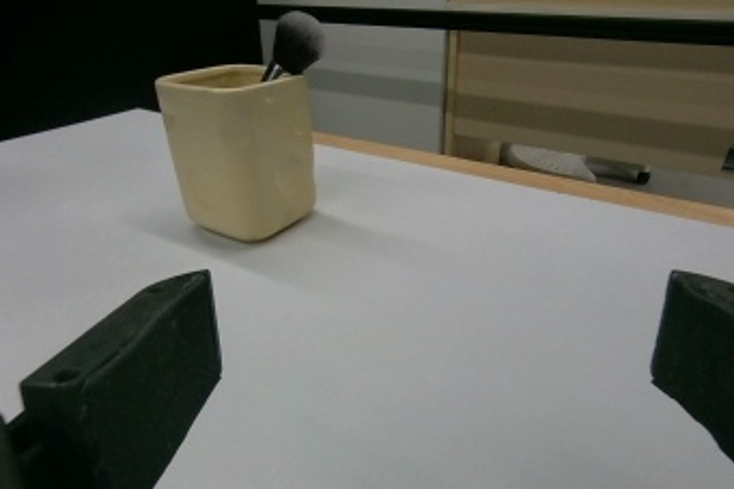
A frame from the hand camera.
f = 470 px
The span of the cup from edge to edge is 10 cm.
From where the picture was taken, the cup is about 29 cm away.
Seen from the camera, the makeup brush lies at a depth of 31 cm.
